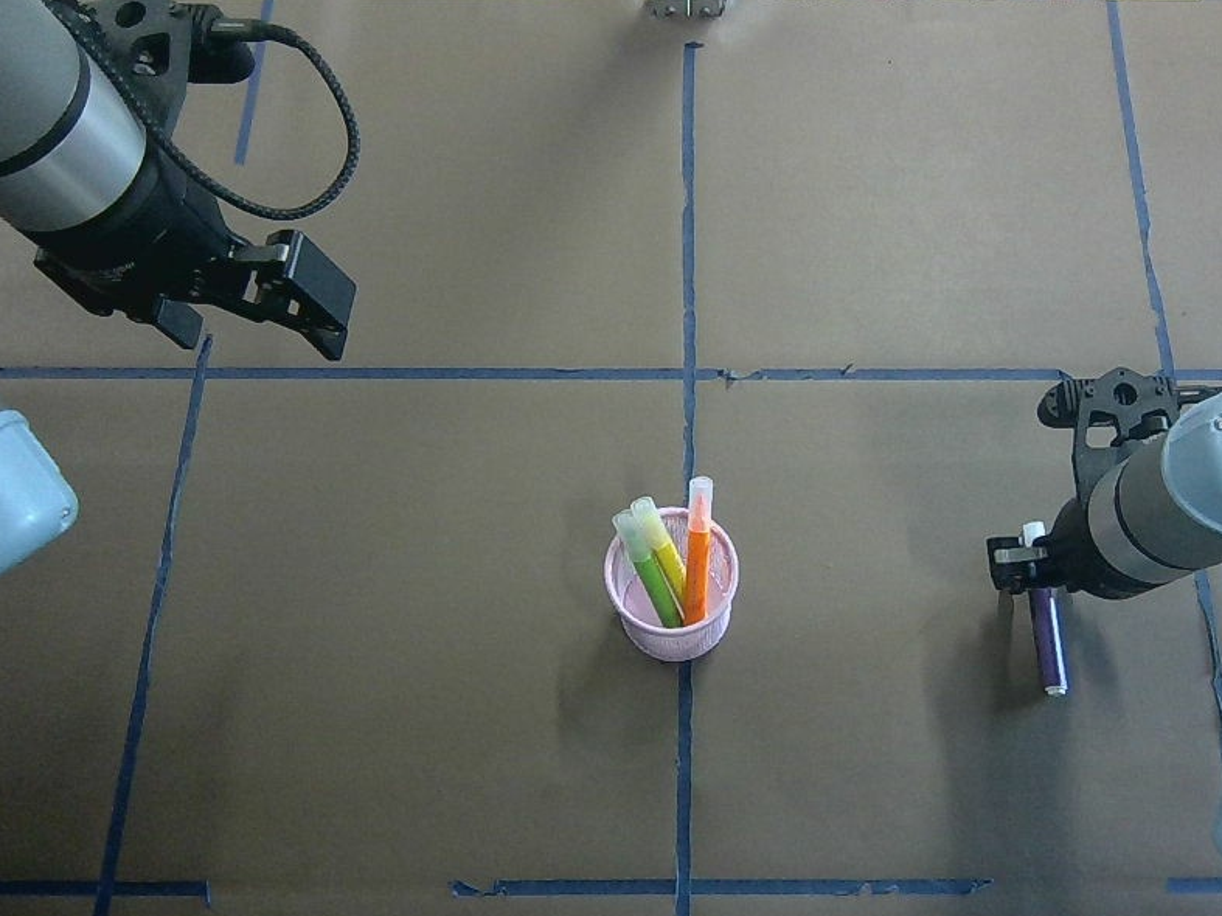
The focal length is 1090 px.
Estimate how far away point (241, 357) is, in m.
0.897
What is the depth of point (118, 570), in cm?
83.1
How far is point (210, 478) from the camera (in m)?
0.856
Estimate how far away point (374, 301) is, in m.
0.924
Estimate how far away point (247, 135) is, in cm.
97.6
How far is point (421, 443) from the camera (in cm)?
87.3
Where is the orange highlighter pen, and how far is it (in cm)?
(697, 522), 74.1 cm
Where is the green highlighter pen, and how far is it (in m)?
(628, 528), 0.736 m
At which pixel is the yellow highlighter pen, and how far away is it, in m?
(657, 531), 0.750 m
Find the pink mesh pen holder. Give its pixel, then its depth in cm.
(674, 520), 75.8 cm
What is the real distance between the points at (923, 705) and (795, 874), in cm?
15.3
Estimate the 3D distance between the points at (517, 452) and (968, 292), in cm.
40.5
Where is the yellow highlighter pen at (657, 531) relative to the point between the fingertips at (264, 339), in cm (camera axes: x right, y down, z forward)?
22.5, 11.6, 11.1
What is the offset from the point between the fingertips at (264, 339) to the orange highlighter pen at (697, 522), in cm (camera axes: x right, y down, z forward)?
25.3, 11.0, 10.2
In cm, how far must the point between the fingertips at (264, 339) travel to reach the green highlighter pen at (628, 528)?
25.5
